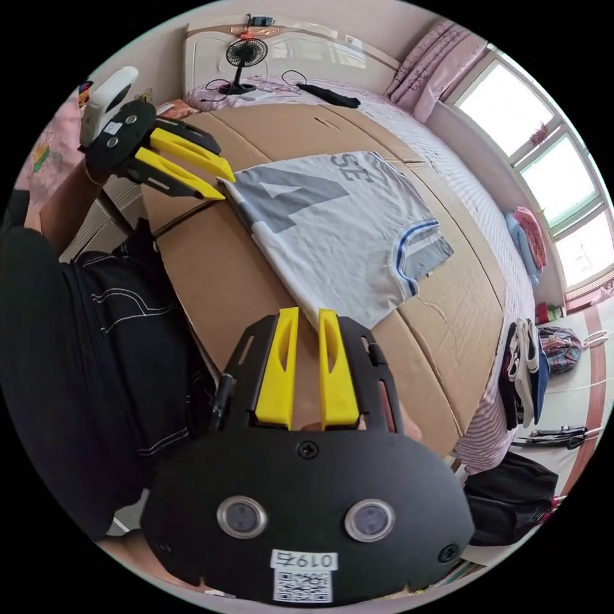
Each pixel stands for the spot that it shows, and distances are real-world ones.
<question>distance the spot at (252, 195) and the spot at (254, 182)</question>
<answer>About 1.9 inches</answer>
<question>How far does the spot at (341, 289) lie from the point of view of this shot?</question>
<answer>About 15.2 inches</answer>
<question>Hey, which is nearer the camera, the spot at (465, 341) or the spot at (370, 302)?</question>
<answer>The spot at (370, 302)</answer>
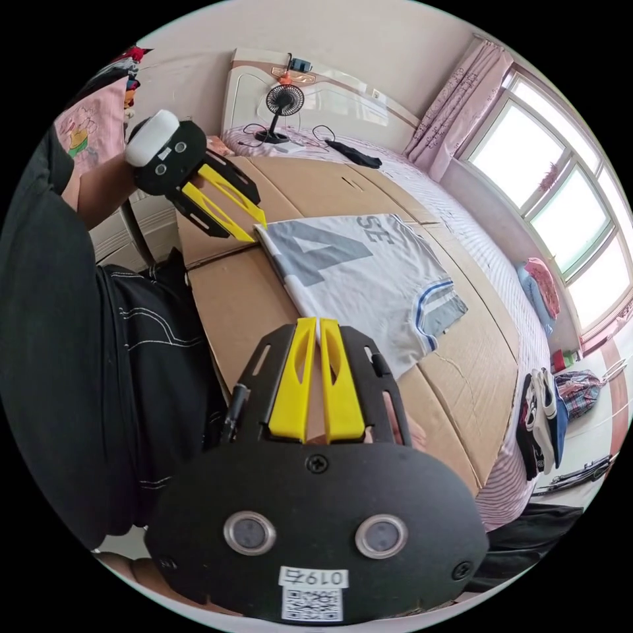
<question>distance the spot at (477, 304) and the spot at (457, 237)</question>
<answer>About 37.8 inches</answer>
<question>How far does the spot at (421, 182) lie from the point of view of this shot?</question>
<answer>About 70.6 inches</answer>
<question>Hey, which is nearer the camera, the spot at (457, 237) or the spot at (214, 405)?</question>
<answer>The spot at (214, 405)</answer>
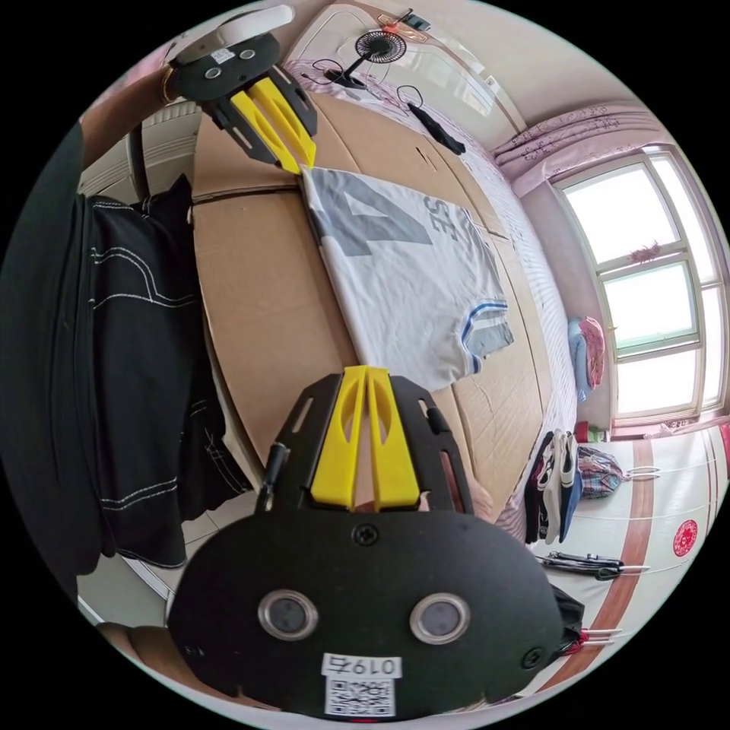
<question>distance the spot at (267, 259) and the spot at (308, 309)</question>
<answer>About 4.4 inches</answer>
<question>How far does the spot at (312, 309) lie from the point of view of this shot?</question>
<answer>About 13.0 inches</answer>
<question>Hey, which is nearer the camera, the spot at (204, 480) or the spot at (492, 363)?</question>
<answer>The spot at (204, 480)</answer>
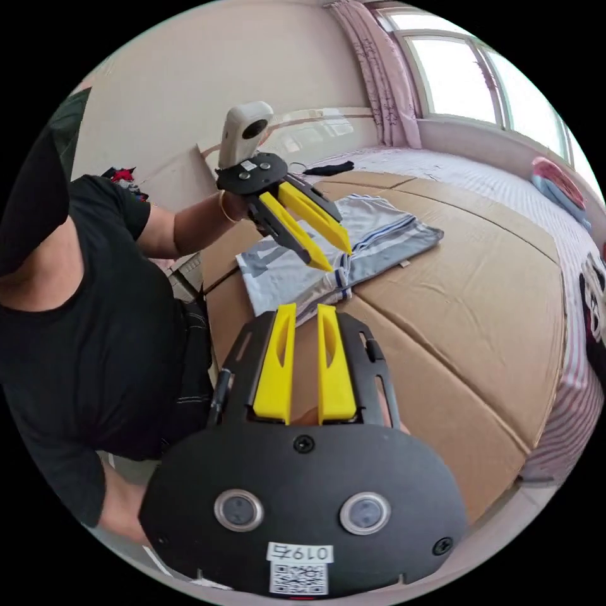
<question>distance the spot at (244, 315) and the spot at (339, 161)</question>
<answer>About 96.5 inches</answer>
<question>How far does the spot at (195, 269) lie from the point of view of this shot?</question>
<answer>About 65.2 inches</answer>
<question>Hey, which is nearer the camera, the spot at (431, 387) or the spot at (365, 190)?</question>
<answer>The spot at (431, 387)</answer>
